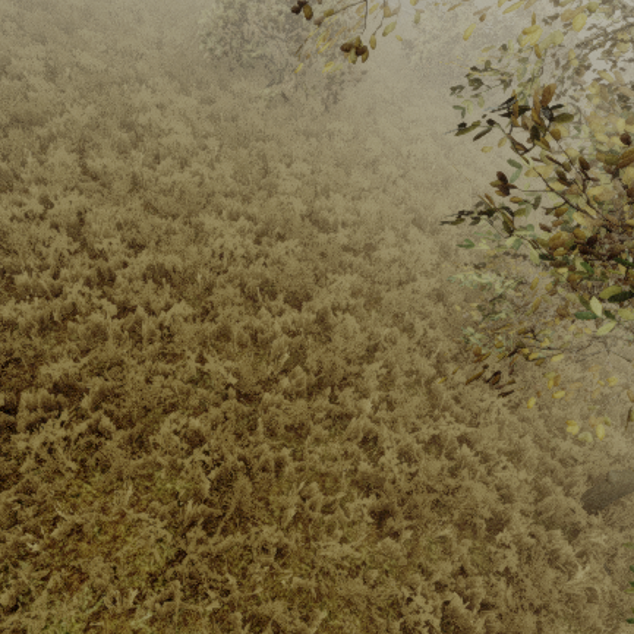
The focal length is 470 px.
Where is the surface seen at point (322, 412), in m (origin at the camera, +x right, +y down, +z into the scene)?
(0.11, 1.26, 6.36)

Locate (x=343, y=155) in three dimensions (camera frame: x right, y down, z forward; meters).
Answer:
(0.64, -3.69, 10.52)

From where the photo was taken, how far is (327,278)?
8.32 metres

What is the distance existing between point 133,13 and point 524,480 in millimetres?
15423

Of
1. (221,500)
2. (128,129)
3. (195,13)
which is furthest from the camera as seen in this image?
(195,13)

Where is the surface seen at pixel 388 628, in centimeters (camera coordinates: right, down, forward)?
(78, 324, 499)

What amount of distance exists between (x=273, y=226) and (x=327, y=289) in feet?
5.49

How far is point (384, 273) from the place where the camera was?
27.9ft

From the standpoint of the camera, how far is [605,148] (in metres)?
2.88

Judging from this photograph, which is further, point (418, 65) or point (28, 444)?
point (418, 65)

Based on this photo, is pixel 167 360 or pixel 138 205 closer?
pixel 167 360

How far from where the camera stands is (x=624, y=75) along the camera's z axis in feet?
47.8

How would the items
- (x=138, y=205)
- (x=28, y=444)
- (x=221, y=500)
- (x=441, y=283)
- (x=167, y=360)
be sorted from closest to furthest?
(x=28, y=444) → (x=221, y=500) → (x=167, y=360) → (x=138, y=205) → (x=441, y=283)

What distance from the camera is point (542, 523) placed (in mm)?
6063

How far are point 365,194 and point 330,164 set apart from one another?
1.04 metres

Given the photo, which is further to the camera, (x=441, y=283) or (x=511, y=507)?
(x=441, y=283)

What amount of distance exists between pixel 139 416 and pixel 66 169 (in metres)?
4.73

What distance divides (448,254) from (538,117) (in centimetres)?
766

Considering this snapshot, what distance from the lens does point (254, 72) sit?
12.3 meters

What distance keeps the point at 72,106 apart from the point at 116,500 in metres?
8.13

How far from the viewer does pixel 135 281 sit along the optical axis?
6909 mm

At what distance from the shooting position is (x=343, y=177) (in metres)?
9.52

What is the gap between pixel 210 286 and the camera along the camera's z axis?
25.1 ft
